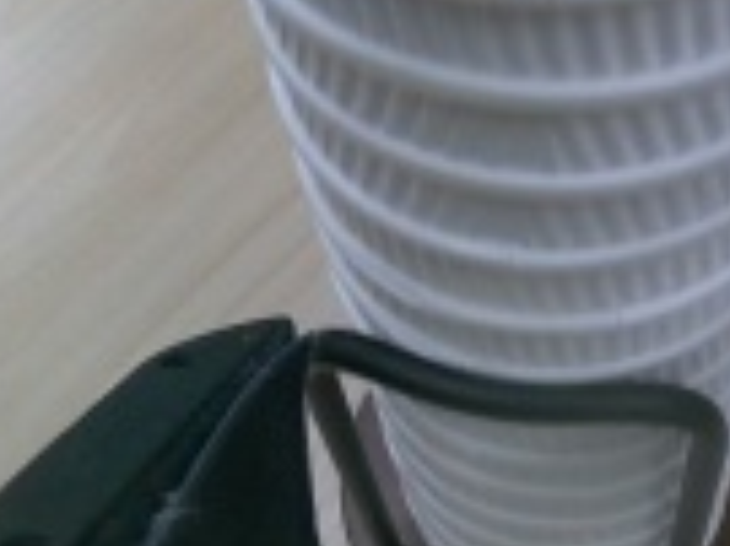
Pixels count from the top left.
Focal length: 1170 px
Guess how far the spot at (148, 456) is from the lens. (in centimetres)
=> approximately 8.0 cm
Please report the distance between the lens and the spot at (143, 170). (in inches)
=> approximately 14.5 in
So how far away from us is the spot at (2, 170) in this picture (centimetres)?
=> approximately 37.4 cm
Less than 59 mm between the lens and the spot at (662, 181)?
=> no
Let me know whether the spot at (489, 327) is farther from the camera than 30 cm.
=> no
